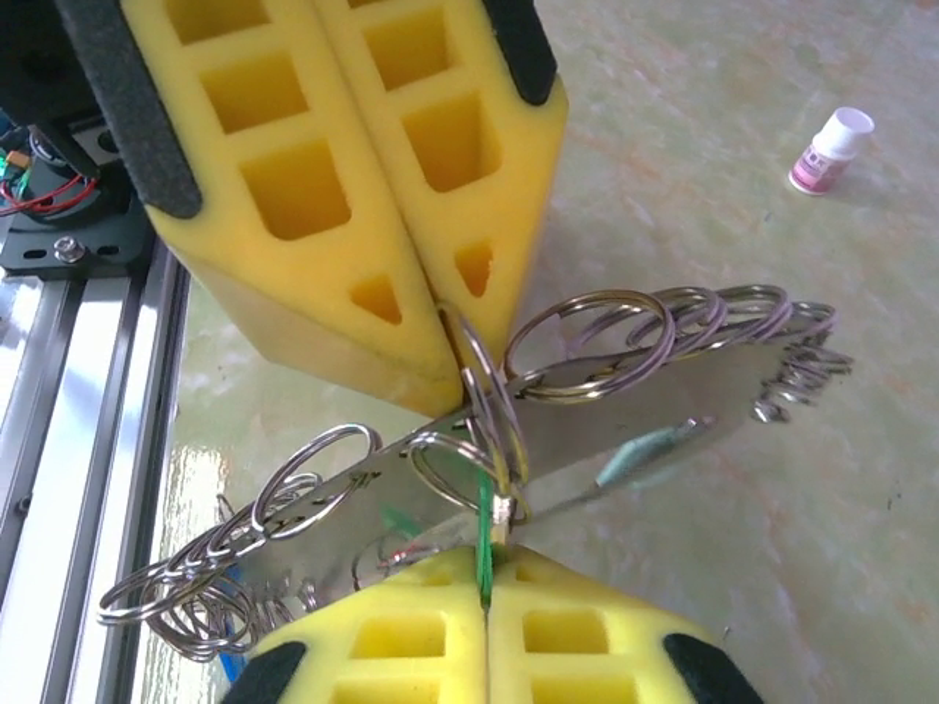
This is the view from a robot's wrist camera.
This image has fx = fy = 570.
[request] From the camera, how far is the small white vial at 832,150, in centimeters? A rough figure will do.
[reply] 36
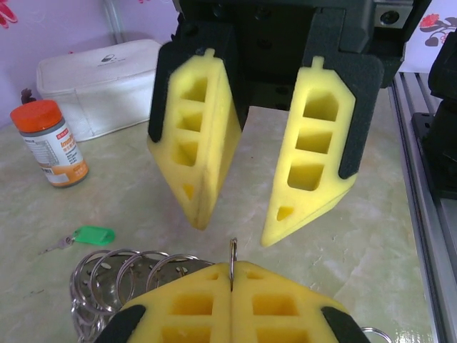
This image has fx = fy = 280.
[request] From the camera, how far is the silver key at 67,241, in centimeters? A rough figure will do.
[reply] 31
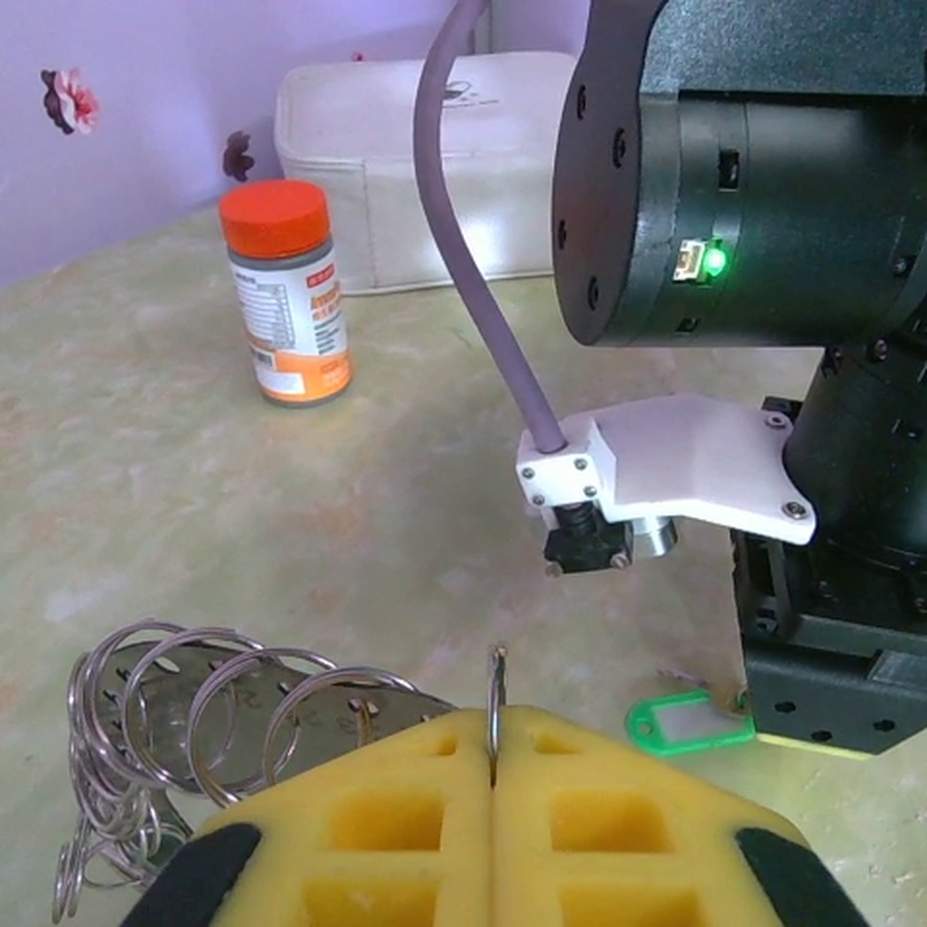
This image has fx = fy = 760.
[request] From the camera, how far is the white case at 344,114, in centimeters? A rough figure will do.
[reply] 52
